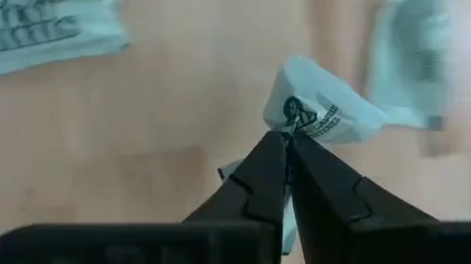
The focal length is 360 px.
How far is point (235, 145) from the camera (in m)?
0.128
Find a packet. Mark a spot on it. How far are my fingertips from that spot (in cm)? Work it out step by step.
Where the fingertips would meet: pixel (294, 151), depth: about 10.9 cm
Packet: pixel (409, 86), depth: about 13.8 cm
Ahead = object depth - fingertip depth = 13.8 - 10.9 = 2.9 cm
Right of the fingertips: about 4.7 cm
Down from the fingertips: about -2.0 cm
Distance = sqrt(ahead^2 + right^2 + down^2) = sqrt(2.9^2 + 4.7^2 + (-2.0)^2) = 5.9 cm
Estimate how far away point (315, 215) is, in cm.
7.6
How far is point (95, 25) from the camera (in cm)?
10.7
